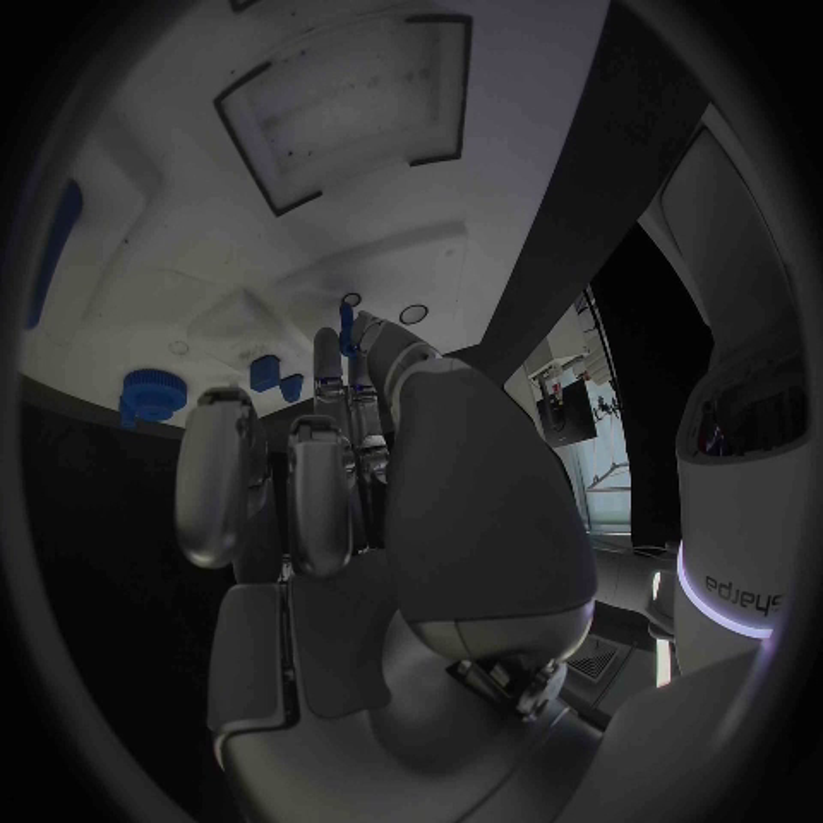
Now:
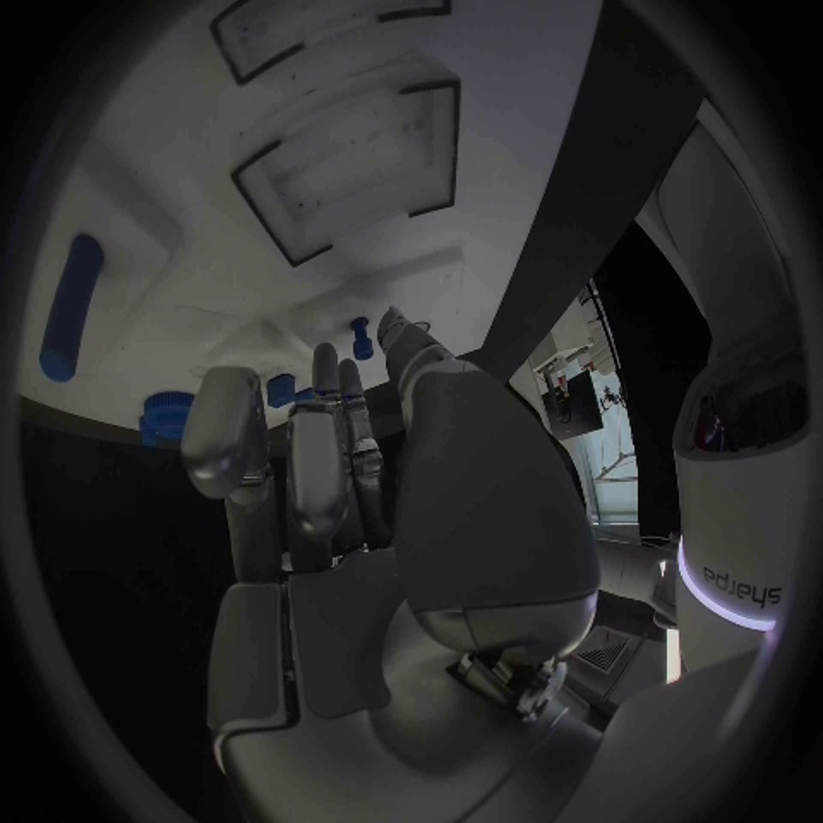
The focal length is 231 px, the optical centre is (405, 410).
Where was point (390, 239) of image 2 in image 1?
[387, 202]
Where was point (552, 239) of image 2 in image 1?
[559, 225]
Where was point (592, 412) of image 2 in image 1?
[585, 421]
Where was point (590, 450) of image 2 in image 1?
[583, 459]
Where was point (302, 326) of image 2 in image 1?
[289, 300]
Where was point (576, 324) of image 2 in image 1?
[572, 333]
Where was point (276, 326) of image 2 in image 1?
[261, 298]
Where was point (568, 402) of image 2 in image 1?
[562, 410]
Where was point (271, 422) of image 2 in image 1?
[258, 412]
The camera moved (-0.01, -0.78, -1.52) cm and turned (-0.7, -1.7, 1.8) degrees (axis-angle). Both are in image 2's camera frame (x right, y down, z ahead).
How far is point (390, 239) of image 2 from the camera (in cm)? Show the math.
Match in image 1: (387, 202)
Lens distortion: too large to triangulate
Depth by eye ~ 10.3 cm
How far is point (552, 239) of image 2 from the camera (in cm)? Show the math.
Match in image 1: (559, 225)
Lens distortion: too large to triangulate
Depth by eye ~ 13.1 cm
